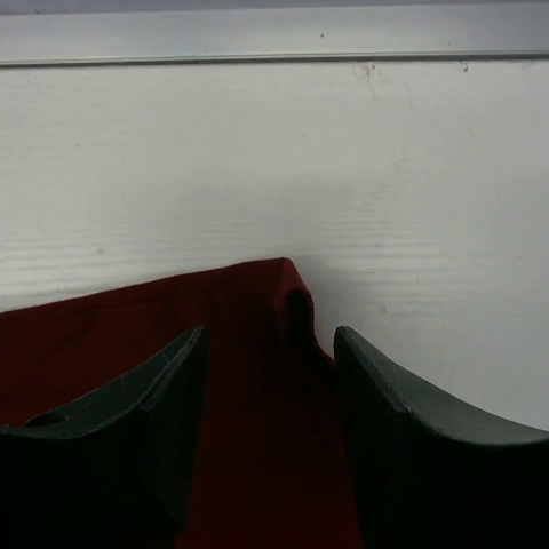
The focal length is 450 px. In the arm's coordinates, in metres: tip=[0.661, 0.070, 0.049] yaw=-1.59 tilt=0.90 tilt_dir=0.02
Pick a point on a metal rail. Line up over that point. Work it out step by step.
Metal rail: at (265, 39)
Where the gripper would land: (273, 329)
Offset right in the image ≈ -0.003 m
Offset up in the image ≈ 0.115 m
Image right, in the arm's axes = (cos(yaw), sin(yaw)) = (cos(-1.59), sin(-1.59)) = (-0.019, -1.000)
Image up, in the arm's axes = (-sin(yaw), cos(yaw)) = (1.000, -0.019)
Move = offset right * image right + offset up * image up = -0.003 * (-0.019, -1.000) + 0.115 * (1.000, -0.019) = (0.115, 0.001) m
Target = tip + move = (0.661, 0.070) + (0.115, 0.001) = (0.776, 0.071) m
Distance to move = sqrt(0.115^2 + 0.001^2) = 0.115 m
Lined up to begin with (within 0.02 m)? 0.115 >= 0.02, so no
